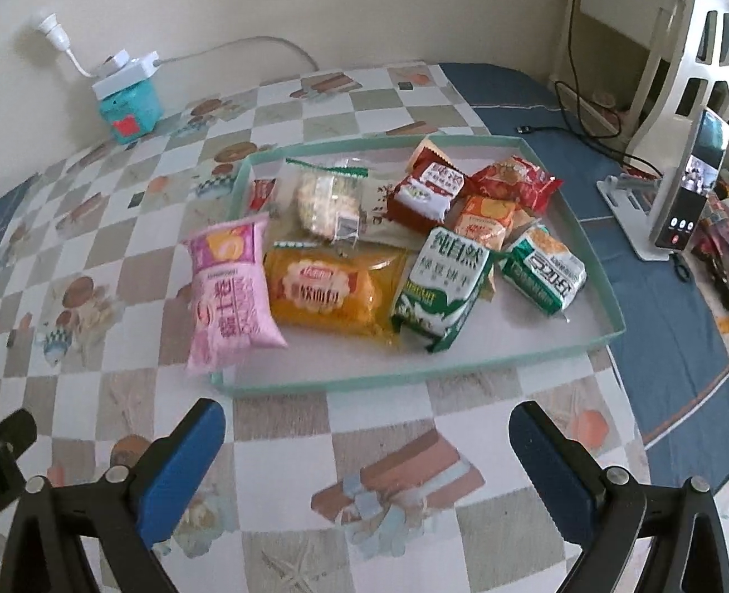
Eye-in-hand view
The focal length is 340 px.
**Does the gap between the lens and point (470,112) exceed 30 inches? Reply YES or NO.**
NO.

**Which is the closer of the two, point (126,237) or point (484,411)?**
It's point (484,411).

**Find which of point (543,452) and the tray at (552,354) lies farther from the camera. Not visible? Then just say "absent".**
The farther one is the tray at (552,354).

